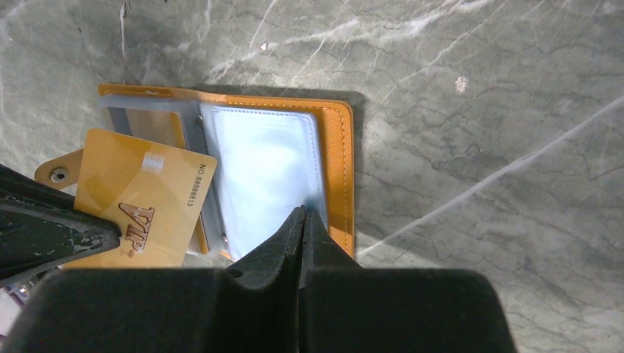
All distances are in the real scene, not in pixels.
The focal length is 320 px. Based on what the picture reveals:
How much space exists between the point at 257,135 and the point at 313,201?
1.56 inches

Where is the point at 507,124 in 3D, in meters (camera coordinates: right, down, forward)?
(0.064, -0.017, 0.106)

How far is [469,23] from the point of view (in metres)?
0.100

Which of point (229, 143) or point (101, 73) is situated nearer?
point (229, 143)

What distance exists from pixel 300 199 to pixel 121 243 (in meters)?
0.093

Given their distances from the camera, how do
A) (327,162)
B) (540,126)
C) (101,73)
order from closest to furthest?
(540,126) < (327,162) < (101,73)

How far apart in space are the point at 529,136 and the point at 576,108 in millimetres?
14

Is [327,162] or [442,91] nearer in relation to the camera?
[442,91]

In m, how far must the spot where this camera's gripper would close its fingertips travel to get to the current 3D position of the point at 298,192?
0.011

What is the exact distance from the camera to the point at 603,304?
0.116m

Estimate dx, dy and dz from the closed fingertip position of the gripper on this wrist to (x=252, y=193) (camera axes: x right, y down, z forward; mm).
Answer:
(-27, -9, 14)

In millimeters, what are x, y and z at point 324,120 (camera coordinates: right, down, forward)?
(3, -22, 131)

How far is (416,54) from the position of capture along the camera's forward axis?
0.110 meters

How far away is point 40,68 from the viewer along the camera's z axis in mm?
212

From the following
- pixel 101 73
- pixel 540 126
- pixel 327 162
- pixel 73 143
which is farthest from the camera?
pixel 73 143

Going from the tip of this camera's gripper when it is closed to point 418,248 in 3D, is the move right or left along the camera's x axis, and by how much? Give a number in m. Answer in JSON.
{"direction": "right", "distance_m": 0.050}

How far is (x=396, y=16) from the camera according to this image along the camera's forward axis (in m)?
0.108

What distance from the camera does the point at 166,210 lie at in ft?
0.520

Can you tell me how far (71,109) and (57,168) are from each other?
6.1 cm

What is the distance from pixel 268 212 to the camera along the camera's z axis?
0.164 meters

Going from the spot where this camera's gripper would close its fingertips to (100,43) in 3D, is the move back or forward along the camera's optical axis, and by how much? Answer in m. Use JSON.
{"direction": "forward", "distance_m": 0.027}

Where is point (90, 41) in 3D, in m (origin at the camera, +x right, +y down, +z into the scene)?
(-0.129, -0.076, 0.179)

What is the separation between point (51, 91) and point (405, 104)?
0.239 m

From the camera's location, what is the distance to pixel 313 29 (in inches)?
4.79

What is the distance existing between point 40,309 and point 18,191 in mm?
143

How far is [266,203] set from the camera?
16.2 centimetres
